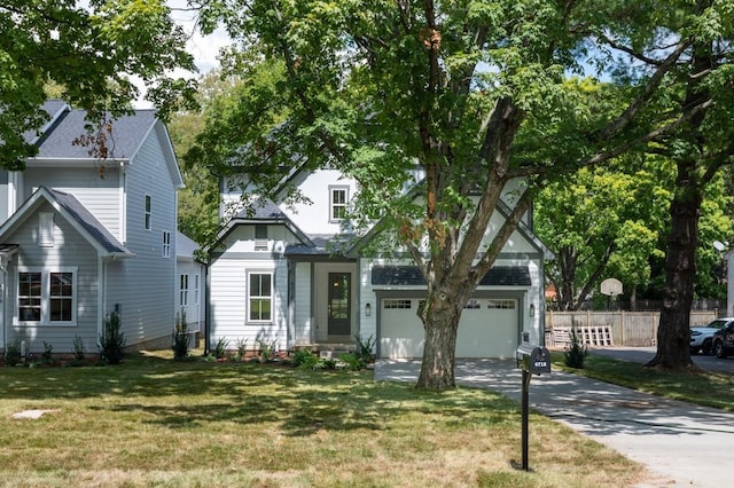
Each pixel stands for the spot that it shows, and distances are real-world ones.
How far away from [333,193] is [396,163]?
11.9 meters

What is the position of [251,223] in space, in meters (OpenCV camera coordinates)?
(-3.78, -0.66, 25.08)

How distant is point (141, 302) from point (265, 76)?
38.9ft

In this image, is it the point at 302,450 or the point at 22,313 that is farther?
the point at 22,313

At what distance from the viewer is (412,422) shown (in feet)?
38.9

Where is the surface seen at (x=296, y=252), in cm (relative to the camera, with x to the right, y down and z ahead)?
(-226, 28, 2452)

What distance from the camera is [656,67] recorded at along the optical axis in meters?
18.4

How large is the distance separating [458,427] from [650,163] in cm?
2693

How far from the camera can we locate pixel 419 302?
24531mm

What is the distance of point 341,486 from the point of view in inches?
311

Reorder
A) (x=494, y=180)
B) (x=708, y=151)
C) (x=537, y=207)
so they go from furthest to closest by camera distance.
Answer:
(x=537, y=207) → (x=708, y=151) → (x=494, y=180)

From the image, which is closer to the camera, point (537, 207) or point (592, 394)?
point (592, 394)

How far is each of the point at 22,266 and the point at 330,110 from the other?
42.6 feet

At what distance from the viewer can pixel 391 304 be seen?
24609 millimetres

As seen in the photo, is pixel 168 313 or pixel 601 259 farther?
pixel 601 259

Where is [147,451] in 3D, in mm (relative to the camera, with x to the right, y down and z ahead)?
(-2686, 2546, 9359)

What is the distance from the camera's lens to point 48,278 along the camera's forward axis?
23.2 m

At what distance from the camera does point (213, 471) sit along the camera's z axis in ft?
27.5

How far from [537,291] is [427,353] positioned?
939 centimetres

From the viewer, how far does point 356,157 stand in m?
13.5

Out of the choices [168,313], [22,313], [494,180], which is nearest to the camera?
[494,180]

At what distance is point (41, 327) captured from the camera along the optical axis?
76.2 ft

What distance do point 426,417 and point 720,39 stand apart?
9.93 m
